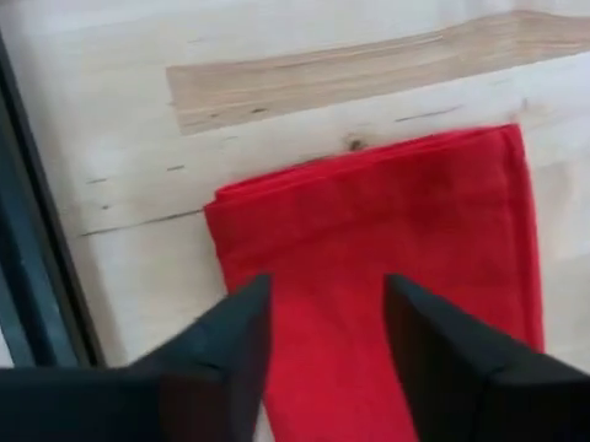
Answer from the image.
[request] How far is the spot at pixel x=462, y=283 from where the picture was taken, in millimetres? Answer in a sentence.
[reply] From the viewpoint of this photo, the spot at pixel x=462, y=283 is 173 millimetres away.
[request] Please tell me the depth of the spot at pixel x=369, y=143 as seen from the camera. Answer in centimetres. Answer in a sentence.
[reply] The camera sees the spot at pixel x=369, y=143 at a depth of 16.8 centimetres.
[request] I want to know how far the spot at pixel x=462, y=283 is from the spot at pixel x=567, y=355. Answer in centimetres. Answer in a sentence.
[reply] A straight line from the spot at pixel x=462, y=283 to the spot at pixel x=567, y=355 would be 7.4 centimetres long.
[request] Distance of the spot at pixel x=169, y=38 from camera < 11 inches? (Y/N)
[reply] Y
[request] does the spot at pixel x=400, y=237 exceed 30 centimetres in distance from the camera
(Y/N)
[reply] N
